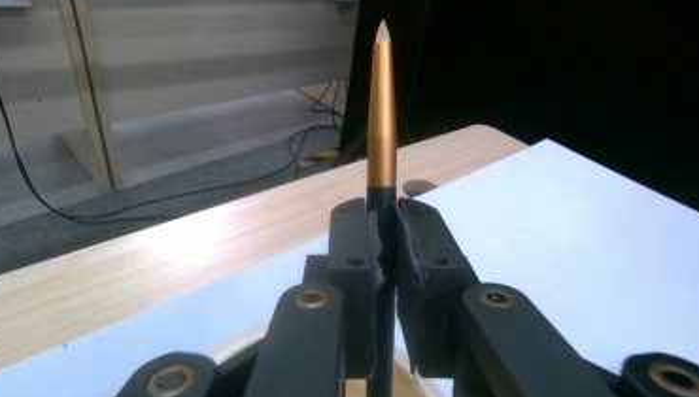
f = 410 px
- What's the distance to the spot at (170, 197) from the camera position?
- 142.8 cm
- Please tell me the depth of the spot at (44, 131) as seen from the camera.
- 113.1 cm
- Between the spot at (497, 322) and the spot at (201, 118), which is at greater depth?
- the spot at (201, 118)
- Tell me how far into the scene the spot at (203, 293) sits, measured from the camera.
- 27.2 cm
- How much greater is the camera distance to the spot at (365, 86) than to the spot at (558, 118)?
- 30.9 cm
